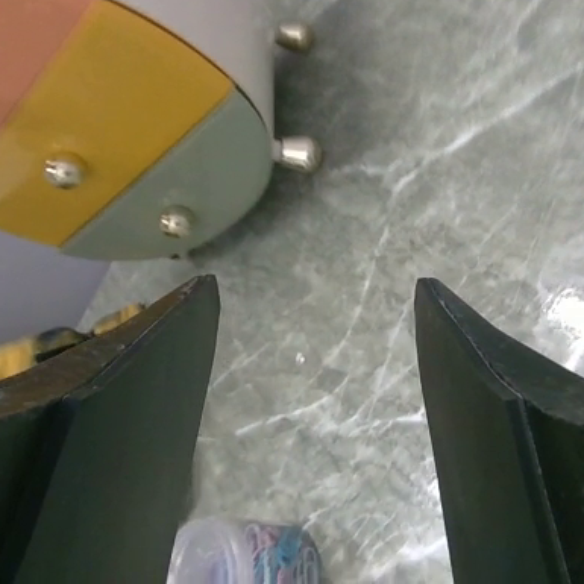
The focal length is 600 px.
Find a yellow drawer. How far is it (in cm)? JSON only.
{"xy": [126, 90], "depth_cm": 31.5}
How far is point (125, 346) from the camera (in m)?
0.097
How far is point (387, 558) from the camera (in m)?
0.262
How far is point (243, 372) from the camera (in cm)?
38.7
